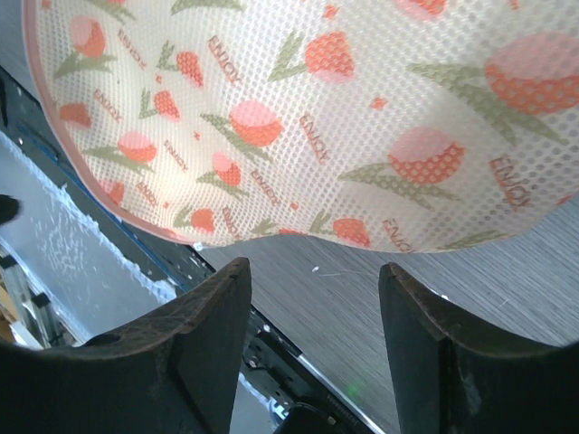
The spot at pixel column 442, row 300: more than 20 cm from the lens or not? No
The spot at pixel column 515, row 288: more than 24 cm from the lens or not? No
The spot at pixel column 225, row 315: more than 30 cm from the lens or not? No
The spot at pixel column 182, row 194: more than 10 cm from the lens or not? Yes
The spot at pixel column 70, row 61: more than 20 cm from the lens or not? Yes
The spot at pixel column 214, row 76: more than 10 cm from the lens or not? Yes
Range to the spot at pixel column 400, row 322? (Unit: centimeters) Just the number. 10.6
